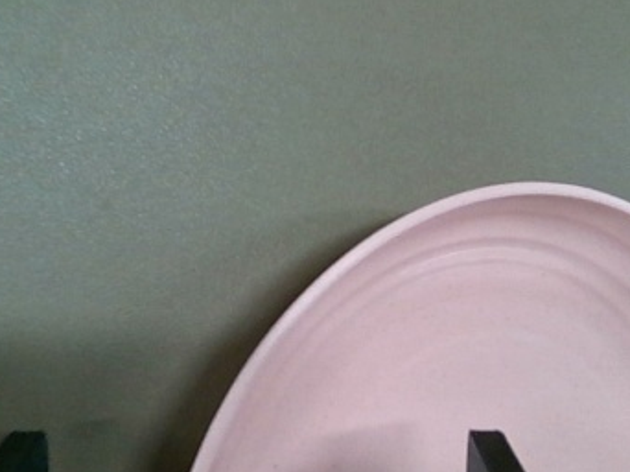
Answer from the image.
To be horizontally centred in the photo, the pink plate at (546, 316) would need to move left.
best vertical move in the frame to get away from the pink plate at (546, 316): down
